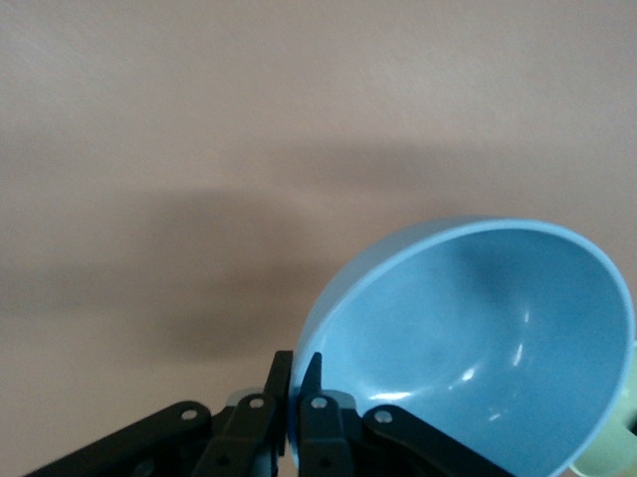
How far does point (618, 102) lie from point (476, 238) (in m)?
0.269

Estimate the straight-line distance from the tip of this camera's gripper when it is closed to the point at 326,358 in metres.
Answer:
0.023

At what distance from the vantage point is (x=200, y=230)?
0.922ft

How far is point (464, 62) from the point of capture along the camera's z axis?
28.6 centimetres

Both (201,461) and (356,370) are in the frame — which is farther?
(356,370)

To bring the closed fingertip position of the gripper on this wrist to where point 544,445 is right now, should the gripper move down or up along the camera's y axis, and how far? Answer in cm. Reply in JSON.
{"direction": "down", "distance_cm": 2.7}

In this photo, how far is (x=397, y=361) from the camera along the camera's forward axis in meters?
0.198

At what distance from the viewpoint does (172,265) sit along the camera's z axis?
0.284 meters

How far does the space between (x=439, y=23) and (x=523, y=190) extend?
0.155 meters

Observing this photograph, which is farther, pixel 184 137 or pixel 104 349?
pixel 104 349

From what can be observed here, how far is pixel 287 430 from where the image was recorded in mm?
134

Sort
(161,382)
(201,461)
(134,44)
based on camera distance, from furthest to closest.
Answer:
(161,382) > (134,44) > (201,461)

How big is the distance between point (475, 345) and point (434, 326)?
2.3 cm

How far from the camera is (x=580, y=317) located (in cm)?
16.3

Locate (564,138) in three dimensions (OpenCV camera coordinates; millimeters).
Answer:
(207, -89, 325)

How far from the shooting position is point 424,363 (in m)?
0.200

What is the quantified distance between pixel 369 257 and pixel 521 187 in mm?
253

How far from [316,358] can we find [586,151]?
0.323 m

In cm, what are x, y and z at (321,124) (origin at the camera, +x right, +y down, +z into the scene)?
(0.0, -8.5, 27.7)

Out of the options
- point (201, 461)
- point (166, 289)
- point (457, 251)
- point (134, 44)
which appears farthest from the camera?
point (166, 289)

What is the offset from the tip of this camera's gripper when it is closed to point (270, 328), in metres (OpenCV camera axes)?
(-0.032, 0.009, 0.154)

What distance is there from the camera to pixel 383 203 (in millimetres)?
307

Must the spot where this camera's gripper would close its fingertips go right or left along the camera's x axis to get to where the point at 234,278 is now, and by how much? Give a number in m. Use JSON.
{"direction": "left", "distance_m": 0.057}

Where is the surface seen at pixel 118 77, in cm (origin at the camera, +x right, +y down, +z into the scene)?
(-12.7, -10.4, 24.0)

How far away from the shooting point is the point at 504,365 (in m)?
0.191

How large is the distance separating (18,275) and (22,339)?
0.050 m

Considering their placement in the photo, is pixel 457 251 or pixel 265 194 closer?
pixel 457 251
